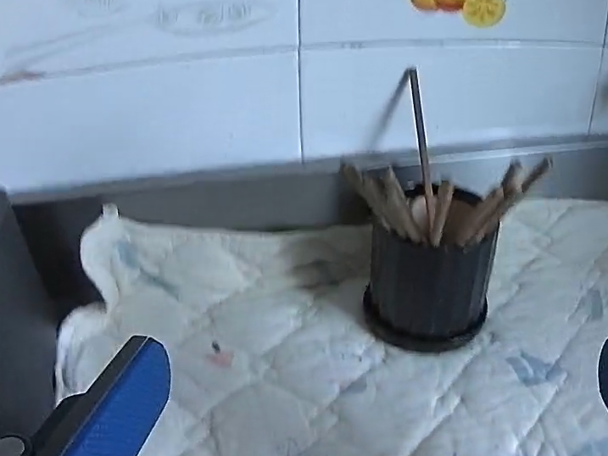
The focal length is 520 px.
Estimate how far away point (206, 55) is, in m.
0.426
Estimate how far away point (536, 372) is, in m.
0.409
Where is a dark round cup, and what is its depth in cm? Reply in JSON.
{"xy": [425, 301], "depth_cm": 41.3}
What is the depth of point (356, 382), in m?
0.399
